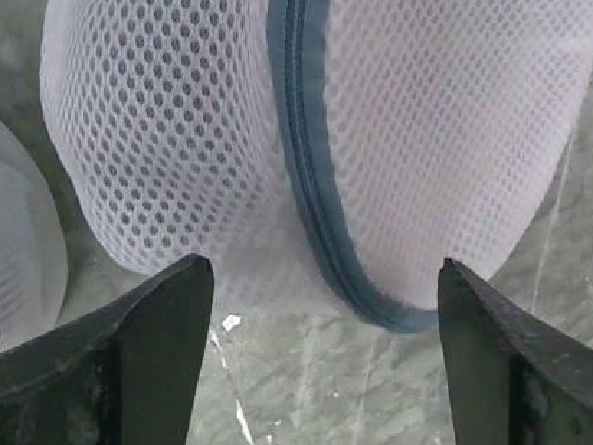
The surface at 428,259 or the surface at 549,58, farther from camera?
the surface at 549,58
What's the straight distance from the surface at 586,3 over to the surface at 549,58?
24 mm
Can you tell me which is farther away, the surface at 97,205 or the surface at 176,300?
the surface at 97,205
Given 120 mm, is the surface at 154,245 nearer the camera than that?
no
the depth at the surface at 321,51?
111 mm
Not the pixel distance, the real one: how far is the surface at 97,205 from the surface at 321,51?
81 mm
